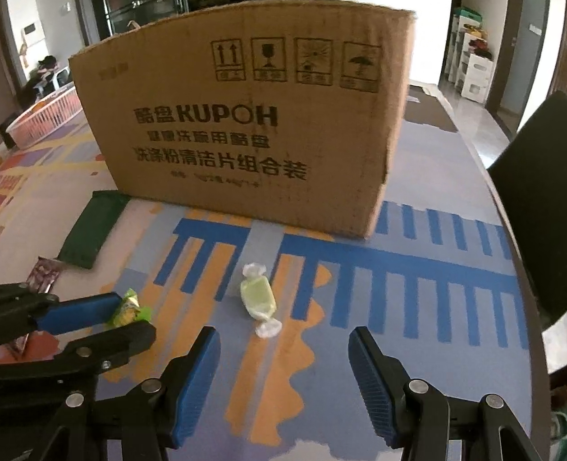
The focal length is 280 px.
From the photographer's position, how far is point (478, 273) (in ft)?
0.554

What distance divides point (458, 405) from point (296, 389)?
0.288 feet

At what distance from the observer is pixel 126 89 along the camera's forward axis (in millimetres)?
143

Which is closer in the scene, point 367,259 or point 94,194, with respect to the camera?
point 367,259

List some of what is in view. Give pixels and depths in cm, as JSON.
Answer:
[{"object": "large KUPOH cardboard box", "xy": [253, 136], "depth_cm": 15.0}]

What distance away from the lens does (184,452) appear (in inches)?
4.08

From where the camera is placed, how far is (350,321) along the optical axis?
0.504ft

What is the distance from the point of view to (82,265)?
18.2 centimetres

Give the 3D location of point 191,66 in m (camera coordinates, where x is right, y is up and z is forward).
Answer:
(-0.049, 0.089, 0.124)

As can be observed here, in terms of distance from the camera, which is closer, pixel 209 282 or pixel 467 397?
pixel 467 397

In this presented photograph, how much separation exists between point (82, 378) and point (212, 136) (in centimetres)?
14.5

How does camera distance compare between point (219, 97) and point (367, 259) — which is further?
point (367, 259)

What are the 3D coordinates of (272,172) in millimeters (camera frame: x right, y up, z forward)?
(-7, 35, 167)

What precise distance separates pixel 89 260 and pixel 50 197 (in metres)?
0.184

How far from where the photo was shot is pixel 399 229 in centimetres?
20.0

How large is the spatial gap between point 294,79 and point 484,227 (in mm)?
200

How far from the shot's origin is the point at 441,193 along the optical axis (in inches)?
8.99

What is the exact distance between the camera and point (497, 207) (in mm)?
213
